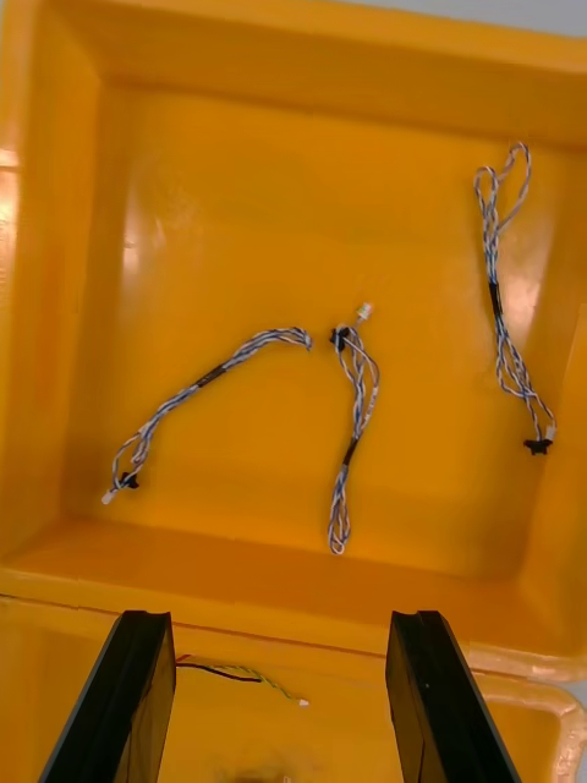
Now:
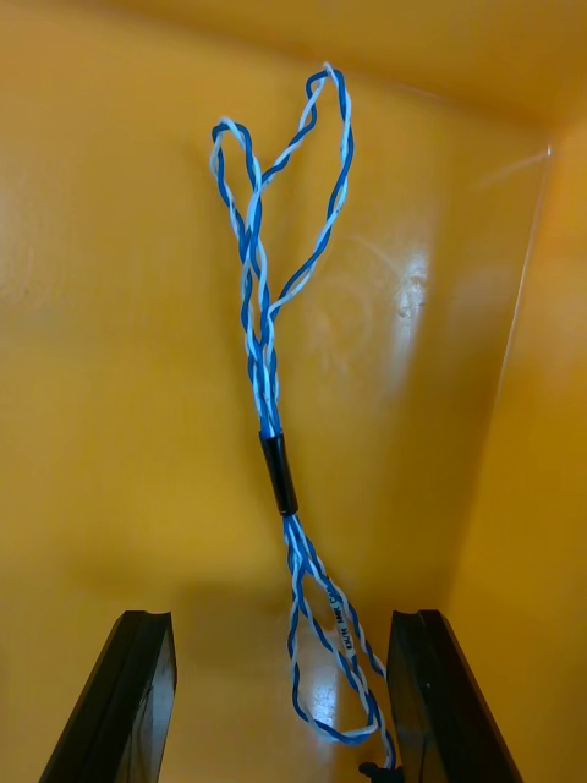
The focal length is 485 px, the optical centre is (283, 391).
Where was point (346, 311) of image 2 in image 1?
[524, 236]
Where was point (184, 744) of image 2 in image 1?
[449, 419]
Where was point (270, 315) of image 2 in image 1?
[497, 234]
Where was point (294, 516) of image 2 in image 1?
[501, 316]
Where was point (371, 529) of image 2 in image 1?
[532, 328]
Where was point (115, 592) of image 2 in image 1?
[428, 348]
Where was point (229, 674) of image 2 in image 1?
[469, 389]
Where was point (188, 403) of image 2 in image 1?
[460, 272]
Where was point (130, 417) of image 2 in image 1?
[438, 277]
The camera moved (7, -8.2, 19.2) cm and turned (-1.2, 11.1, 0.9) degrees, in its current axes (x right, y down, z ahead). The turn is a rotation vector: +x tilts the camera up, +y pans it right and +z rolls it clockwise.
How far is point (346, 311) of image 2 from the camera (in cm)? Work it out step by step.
Same point in image 1: (524, 236)
Lens distortion: small
Without the rotation = (524, 236) rotated by (1.2, -11.1, -0.9) degrees = (415, 233)
Shift in y = 233 - 311 = -78 px
Pixels from centre = 233 - 391 = -158 px
Depth = (focal length * move down - pixels from centre * move ahead) / shift = (485 * (-8.2) - (-158) * 19.2) / (-78) = (-3977 - (-3033.6)) / (-78) = -943.4 / (-78) = 12.1 cm
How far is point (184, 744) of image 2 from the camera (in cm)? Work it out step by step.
Same point in image 1: (449, 419)
Lens distortion: small
Without the rotation = (449, 419) rotated by (1.2, -11.1, -0.9) degrees = (350, 406)
Shift in y = 406 - 744 = -338 px
Pixels from centre = 406 - 391 = 15 px
Depth = (focal length * move down - pixels from centre * move ahead) / shift = (485 * (-8.2) - 15 * 19.2) / (-338) = (-3977 - 288) / (-338) = -4265 / (-338) = 12.6 cm
